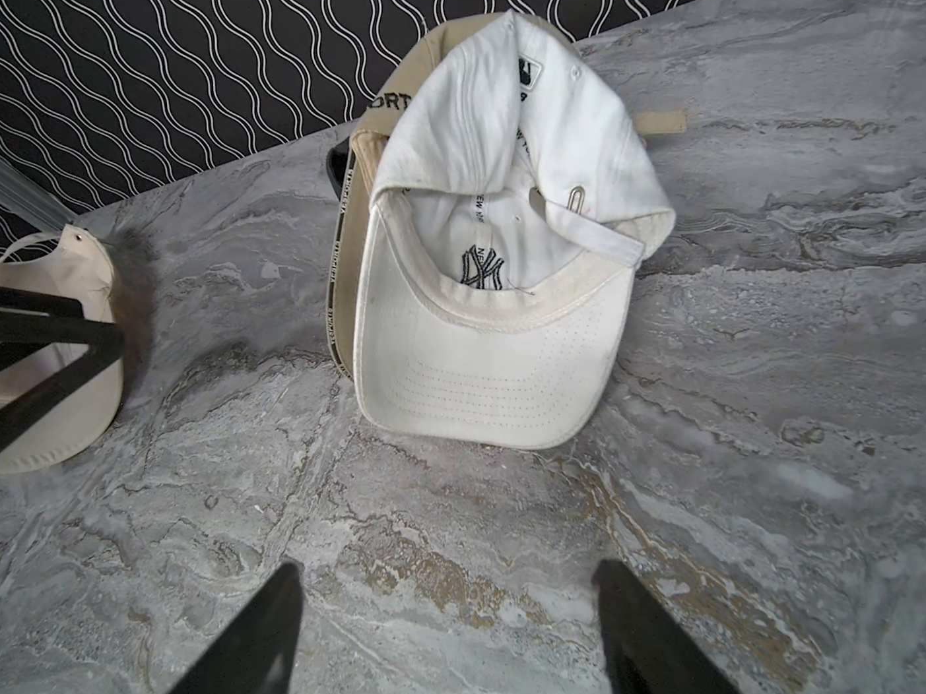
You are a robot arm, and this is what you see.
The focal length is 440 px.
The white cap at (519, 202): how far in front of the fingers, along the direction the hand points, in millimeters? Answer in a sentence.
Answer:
Measured along the approach axis, the fingertips are short of the white cap at (519, 202) by 283 mm.
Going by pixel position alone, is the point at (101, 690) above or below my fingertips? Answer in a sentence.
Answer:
In the image, the point at (101, 690) is below the fingertips.
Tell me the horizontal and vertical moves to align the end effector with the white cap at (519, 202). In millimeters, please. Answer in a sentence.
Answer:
For the TCP to aim directly at the white cap at (519, 202), the required in-plane correction is 47 mm to the right and 22 mm up.
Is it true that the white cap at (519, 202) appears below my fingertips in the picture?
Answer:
No.
